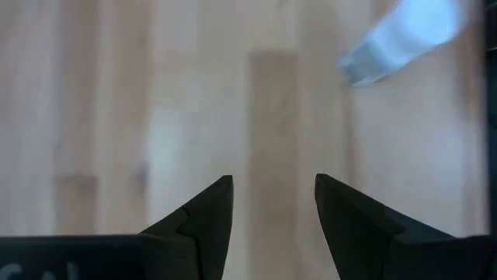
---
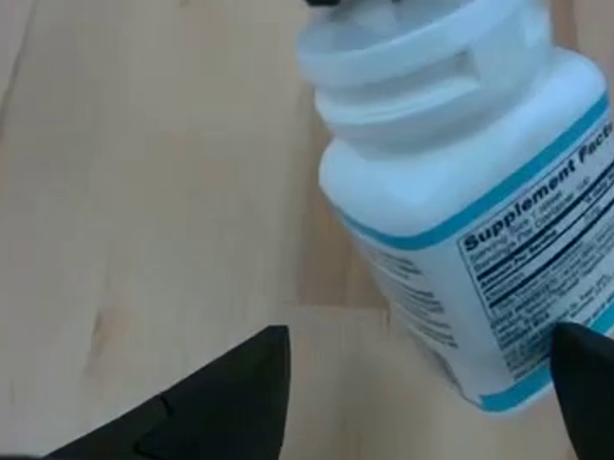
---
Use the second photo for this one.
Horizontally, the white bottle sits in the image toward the right.
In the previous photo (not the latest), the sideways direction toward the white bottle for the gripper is right.
